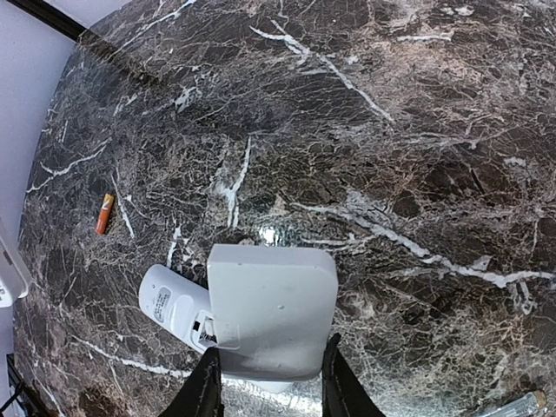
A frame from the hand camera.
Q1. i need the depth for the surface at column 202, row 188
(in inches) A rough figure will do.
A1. around 9 inches

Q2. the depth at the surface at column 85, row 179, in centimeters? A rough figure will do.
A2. around 32 centimeters

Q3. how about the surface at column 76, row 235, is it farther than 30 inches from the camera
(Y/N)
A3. N

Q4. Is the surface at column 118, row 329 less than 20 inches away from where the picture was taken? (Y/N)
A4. Y

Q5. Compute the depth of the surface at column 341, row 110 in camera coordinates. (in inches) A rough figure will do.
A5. around 8 inches

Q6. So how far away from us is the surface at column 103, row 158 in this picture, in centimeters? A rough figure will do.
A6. around 31 centimeters

